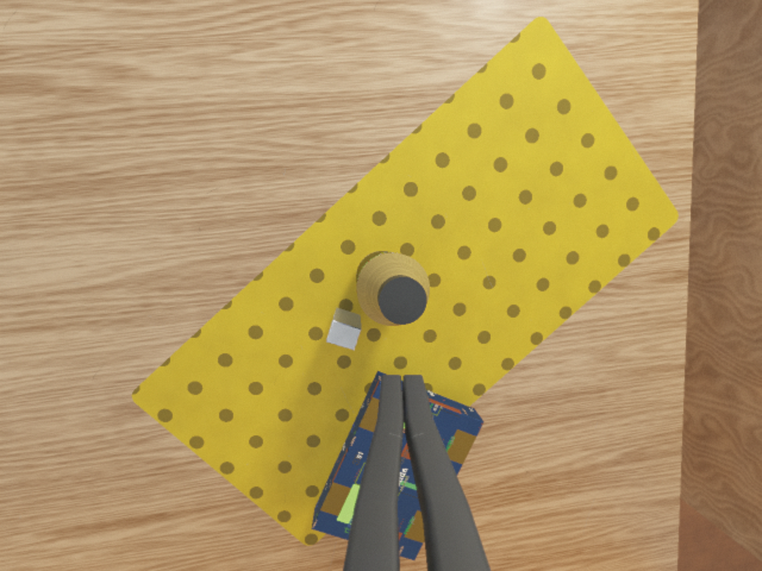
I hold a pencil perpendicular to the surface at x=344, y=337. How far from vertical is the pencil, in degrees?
0°
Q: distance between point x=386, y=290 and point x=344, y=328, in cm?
10.6 centimetres
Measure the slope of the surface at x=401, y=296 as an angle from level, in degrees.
0°
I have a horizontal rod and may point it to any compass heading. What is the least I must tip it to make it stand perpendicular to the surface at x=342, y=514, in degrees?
90°
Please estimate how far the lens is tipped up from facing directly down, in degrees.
9°
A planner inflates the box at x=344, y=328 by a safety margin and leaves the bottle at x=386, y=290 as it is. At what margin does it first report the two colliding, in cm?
2.1 centimetres
